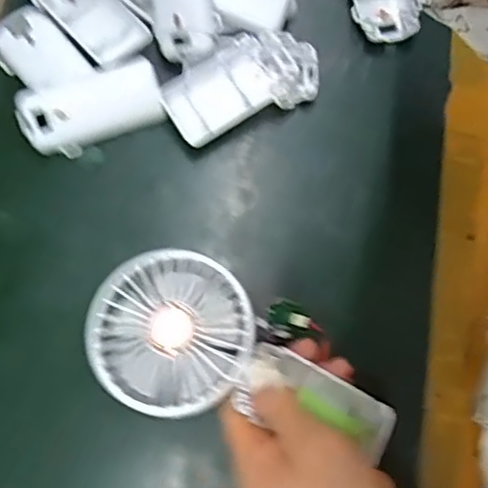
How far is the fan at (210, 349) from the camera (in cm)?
33.9
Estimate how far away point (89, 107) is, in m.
0.399
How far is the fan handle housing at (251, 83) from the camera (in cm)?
42.8
